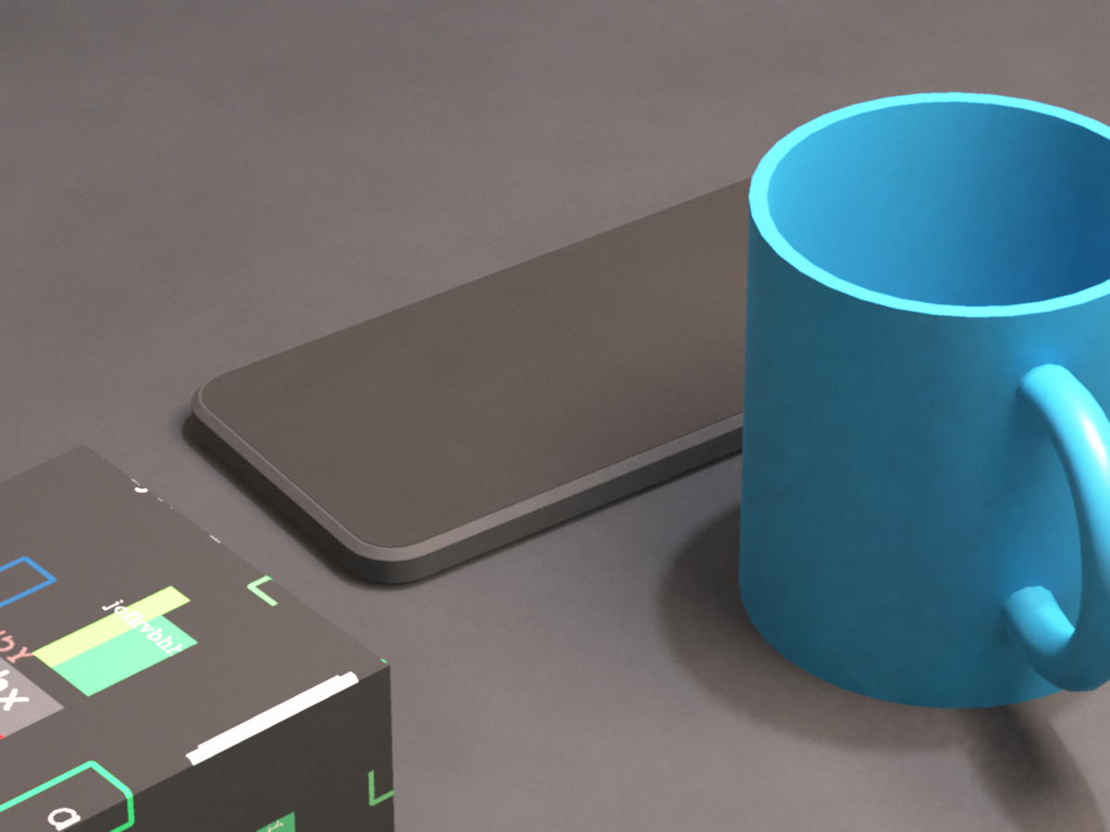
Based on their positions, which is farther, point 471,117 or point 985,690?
point 471,117

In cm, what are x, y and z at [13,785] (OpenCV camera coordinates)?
(-8.6, 5.9, 73.7)

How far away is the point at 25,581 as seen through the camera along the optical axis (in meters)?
0.783

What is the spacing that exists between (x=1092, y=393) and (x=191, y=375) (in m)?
0.201

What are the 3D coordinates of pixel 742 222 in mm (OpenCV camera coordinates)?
(38, -39, 937)

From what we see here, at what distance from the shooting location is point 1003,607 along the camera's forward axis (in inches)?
31.69

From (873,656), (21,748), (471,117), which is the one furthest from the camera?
(471,117)

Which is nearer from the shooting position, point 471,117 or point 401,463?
point 401,463

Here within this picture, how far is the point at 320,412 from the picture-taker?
34.63 inches

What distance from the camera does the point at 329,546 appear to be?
0.852 meters

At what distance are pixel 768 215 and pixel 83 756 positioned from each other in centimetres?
15.3

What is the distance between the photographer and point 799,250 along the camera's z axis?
832mm

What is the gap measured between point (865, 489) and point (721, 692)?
0.164 ft

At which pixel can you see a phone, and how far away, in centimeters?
(502, 396), 88.4 centimeters

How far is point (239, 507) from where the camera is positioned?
868 mm

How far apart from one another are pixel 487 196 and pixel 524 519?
124mm

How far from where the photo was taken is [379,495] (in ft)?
2.812

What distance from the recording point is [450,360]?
0.894 meters
